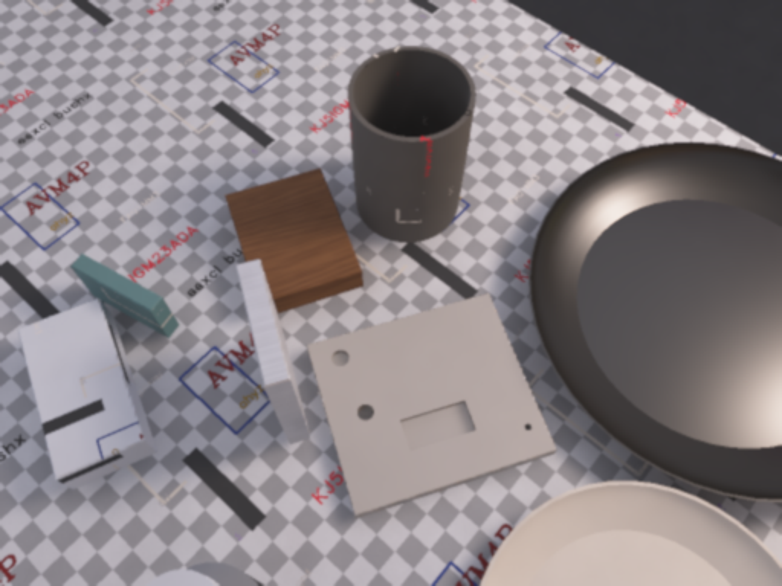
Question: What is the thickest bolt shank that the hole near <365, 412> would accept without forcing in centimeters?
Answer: roughly 1.0cm

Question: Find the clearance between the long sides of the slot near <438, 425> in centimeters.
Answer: roughly 1.8cm

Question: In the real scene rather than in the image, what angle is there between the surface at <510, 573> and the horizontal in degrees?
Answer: roughly 32 degrees

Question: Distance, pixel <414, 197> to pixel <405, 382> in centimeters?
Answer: roughly 10.8cm

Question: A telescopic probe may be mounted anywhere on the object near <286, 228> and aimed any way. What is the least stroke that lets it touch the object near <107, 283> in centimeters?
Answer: roughly 4.9cm

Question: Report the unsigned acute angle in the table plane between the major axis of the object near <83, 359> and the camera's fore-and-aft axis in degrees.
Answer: roughly 26 degrees

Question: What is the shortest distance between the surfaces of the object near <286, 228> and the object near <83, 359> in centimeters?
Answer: roughly 8.3cm

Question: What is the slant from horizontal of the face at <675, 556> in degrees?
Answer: roughly 0 degrees

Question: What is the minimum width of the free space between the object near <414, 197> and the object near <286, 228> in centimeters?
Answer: roughly 1.5cm

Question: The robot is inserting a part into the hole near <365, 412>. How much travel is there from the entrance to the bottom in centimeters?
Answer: roughly 0.8cm

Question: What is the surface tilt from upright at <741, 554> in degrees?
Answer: roughly 56 degrees

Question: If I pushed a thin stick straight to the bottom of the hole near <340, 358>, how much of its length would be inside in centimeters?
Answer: roughly 0.4cm

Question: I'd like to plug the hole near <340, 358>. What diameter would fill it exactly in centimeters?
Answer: roughly 1.0cm

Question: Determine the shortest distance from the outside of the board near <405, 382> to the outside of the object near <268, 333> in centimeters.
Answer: roughly 1.1cm

